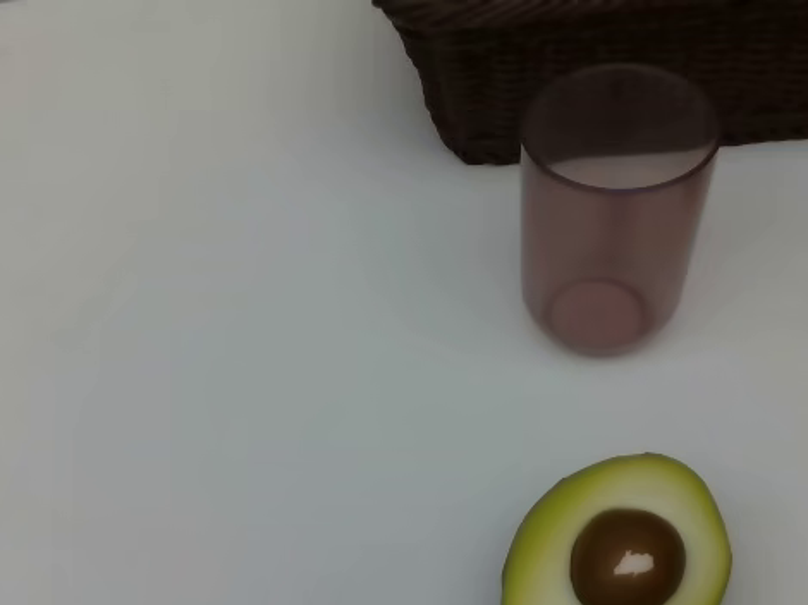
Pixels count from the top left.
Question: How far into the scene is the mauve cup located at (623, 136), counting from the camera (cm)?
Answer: The estimated depth of the mauve cup located at (623, 136) from the camera is 32.8 cm.

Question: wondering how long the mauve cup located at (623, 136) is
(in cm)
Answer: The estimate for the length of the mauve cup located at (623, 136) is 10.0 cm.

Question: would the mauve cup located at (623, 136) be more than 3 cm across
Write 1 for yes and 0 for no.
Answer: 1

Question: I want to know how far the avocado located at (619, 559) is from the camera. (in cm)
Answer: The avocado located at (619, 559) appears at a camera distance of 29.3 cm.

